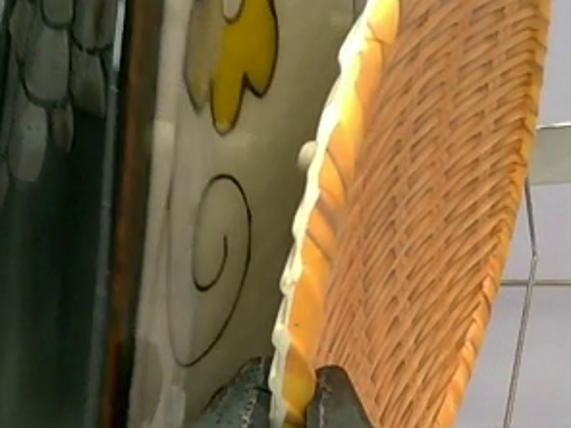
Query: Identify the one closer to the camera: point [151, 37] or point [29, 386].
Result: point [151, 37]
Query: Report the depth value at point [334, 369]. Report lengths in centimetres. Just the number.
Result: 13.4
Query: From the camera, how far is point [390, 403] (centimetres)? Just the number.
Result: 20.9
Query: what depth is point [361, 37] at
Report lengths in centimetres. Just the number.
Result: 11.6
